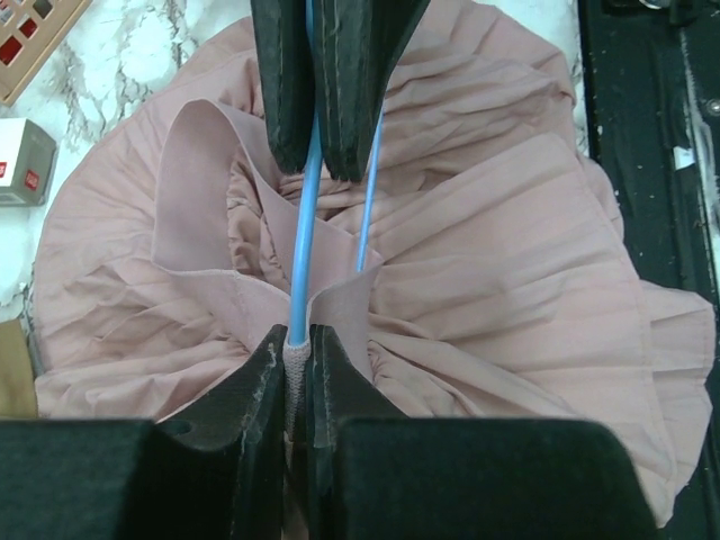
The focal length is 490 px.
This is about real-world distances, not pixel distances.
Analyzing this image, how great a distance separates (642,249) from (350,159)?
289mm

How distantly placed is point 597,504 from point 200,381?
23.9 centimetres

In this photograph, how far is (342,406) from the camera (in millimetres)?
84

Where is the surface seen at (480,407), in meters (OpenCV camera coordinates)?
(0.060, 0.069, 0.246)

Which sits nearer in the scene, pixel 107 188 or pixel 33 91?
pixel 107 188

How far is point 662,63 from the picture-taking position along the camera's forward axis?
1.178 feet

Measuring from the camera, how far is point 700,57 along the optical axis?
1.170 feet

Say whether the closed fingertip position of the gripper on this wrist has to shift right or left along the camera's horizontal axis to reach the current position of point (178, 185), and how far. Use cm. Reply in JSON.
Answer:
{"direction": "left", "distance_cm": 7.8}

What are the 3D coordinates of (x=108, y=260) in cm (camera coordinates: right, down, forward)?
(-14.7, -0.6, 27.3)

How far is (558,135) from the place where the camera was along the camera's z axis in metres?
0.312

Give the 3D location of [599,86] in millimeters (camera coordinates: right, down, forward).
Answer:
(169, -131, 357)

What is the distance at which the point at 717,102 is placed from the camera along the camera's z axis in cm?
34.4

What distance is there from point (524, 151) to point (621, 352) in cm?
12.7

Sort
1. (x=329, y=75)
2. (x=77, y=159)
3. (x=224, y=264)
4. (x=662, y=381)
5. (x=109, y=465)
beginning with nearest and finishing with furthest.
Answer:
(x=109, y=465), (x=329, y=75), (x=224, y=264), (x=662, y=381), (x=77, y=159)

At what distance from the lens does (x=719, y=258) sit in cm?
31.5

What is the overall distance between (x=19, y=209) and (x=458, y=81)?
0.325 meters

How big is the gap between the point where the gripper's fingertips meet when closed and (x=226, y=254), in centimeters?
12.9

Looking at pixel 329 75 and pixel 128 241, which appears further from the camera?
pixel 128 241

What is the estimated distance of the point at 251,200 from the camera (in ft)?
0.874

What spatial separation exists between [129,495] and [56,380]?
30.2cm

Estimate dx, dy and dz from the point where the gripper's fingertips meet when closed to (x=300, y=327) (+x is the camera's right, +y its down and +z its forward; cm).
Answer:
(0.3, -0.6, -2.8)

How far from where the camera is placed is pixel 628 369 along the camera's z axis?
0.271 metres

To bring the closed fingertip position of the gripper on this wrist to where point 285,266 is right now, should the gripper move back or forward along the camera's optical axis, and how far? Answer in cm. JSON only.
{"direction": "forward", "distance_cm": 10.7}

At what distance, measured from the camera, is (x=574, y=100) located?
33.5cm

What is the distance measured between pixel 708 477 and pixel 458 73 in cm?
27.1

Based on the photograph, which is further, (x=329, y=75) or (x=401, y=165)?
(x=401, y=165)

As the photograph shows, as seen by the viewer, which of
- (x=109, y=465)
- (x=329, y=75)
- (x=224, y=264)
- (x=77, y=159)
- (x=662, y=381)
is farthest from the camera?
(x=77, y=159)
